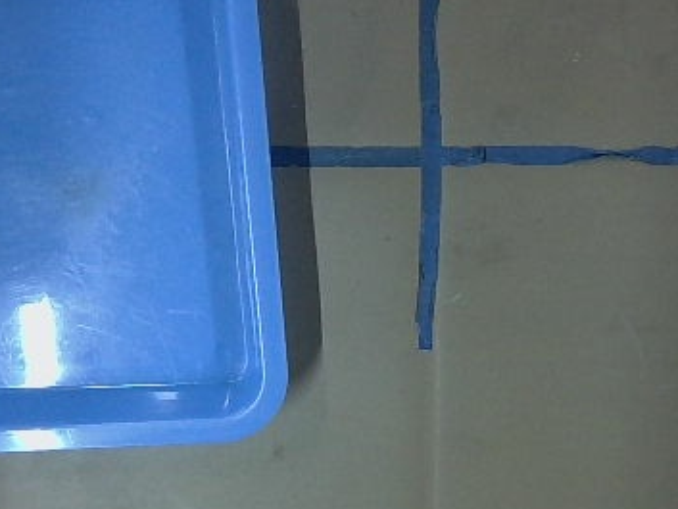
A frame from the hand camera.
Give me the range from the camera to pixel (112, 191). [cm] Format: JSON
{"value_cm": 46.9}
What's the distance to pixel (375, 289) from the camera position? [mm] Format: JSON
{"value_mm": 467}
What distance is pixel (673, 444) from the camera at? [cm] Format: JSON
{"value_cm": 47.2}
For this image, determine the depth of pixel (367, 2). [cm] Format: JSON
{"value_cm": 44.0}
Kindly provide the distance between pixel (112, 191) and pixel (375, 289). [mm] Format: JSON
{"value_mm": 142}
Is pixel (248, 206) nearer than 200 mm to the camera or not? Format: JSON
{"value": false}
